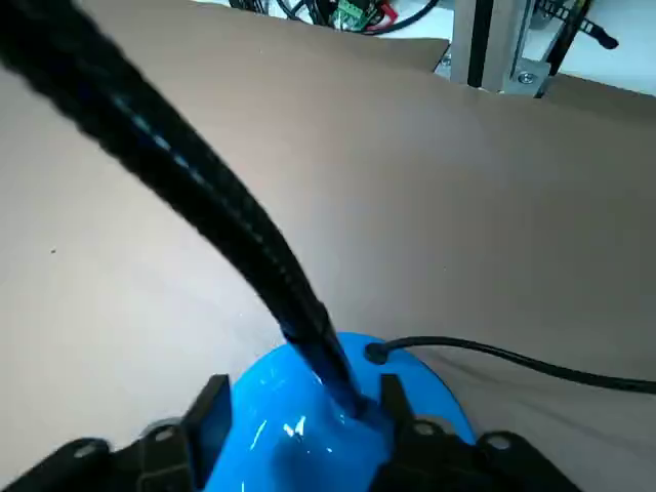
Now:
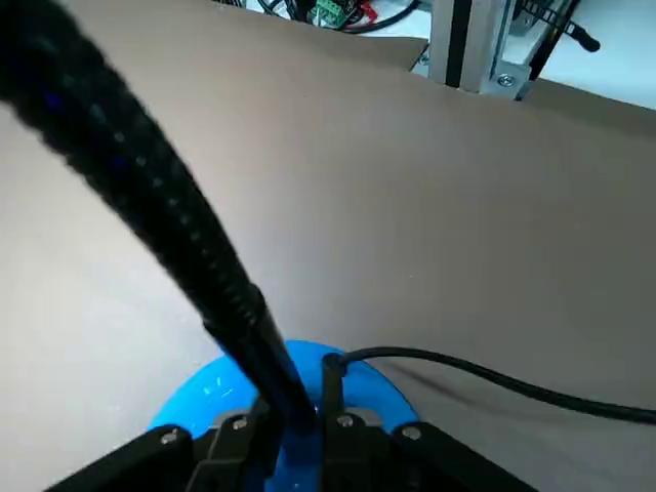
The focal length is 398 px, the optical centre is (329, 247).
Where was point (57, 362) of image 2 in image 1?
[130, 356]
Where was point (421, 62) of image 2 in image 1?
[443, 62]
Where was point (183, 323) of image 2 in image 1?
[241, 319]
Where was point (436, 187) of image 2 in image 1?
[462, 185]
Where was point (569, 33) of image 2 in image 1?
[587, 31]
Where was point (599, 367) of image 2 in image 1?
[620, 349]
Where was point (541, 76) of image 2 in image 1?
[561, 71]
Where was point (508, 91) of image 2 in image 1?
[529, 88]
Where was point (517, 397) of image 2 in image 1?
[544, 377]
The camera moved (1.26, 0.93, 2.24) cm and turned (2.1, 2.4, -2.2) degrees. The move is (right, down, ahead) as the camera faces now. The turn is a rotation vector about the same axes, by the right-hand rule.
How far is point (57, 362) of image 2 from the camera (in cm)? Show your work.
In image 1: (130, 356)
Lens distortion: small
Without the rotation = (130, 356) rotated by (-2.1, -2.4, 2.2) degrees = (102, 366)
Shift in x = 102 − 57 = 45 px
Pixels from centre = 102 − 329 = -227 px
Depth = (focal length × move right − pixels from centre × move ahead) ÷ shift = (398 × 1.26 − (-227) × 2.24) ÷ 45 = (501.48 − (-508.48)) ÷ 45 = 1009.96 ÷ 45 = 22.4 cm
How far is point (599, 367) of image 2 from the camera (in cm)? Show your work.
In image 1: (620, 349)
Lens distortion: small
Without the rotation = (620, 349) rotated by (-2.1, -2.4, 2.2) degrees = (594, 372)
Shift in x = 594 − 599 = -5 px, too small to triangulate
Estimated depth ≈ 18.0 cm
